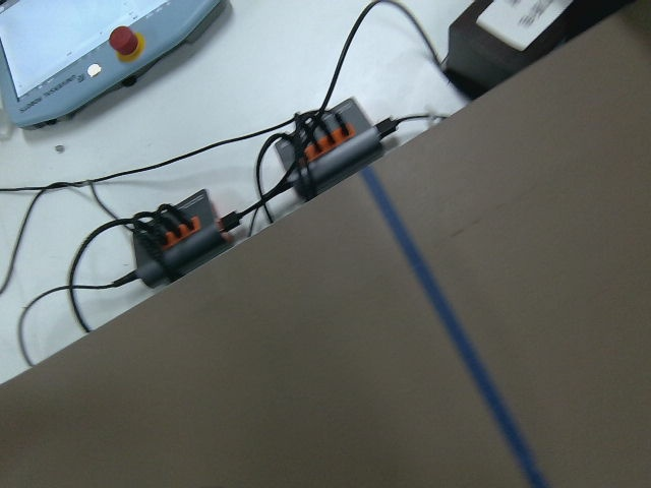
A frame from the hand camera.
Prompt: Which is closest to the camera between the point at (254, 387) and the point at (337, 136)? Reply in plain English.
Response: Comparing the point at (254, 387) with the point at (337, 136), the nearer to the camera is the point at (254, 387).

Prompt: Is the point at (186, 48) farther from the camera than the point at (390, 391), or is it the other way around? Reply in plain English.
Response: Looking at the point at (186, 48) and the point at (390, 391), the one further back is the point at (186, 48).

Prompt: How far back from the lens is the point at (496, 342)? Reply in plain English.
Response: The point at (496, 342) lies at roughly 0.338 m from the camera.

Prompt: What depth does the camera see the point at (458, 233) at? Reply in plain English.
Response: By my estimate, the point at (458, 233) is 0.349 m from the camera.

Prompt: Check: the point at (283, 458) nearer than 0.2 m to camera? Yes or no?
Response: no

